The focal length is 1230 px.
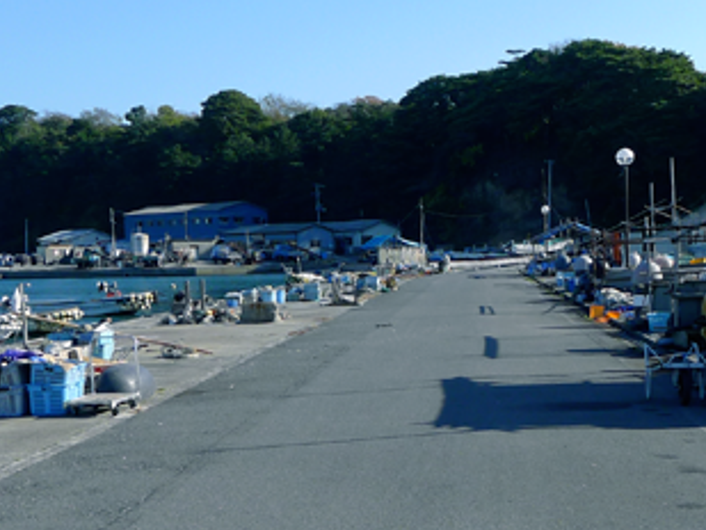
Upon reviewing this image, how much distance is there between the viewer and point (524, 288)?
54.6 m

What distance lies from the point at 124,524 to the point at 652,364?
9.22 m

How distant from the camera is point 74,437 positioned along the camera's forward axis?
13.9 m

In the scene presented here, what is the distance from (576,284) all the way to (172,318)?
16836mm

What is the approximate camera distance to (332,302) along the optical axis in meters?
49.2

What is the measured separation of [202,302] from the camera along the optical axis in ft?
132

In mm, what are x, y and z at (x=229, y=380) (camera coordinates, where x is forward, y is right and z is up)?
(19920, -1960, -1860)

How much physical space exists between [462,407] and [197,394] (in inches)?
187

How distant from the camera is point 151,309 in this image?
2107 inches

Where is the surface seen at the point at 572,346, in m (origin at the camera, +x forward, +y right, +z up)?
(24.04, 4.34, -1.61)

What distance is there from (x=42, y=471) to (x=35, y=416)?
4383mm

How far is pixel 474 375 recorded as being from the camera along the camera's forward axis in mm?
18748

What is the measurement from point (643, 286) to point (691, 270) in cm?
330

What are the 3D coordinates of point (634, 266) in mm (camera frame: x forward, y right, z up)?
(41760, 9664, -46)

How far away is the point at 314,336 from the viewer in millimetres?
29956

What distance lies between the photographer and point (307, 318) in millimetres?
38237

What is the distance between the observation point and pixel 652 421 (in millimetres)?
13504
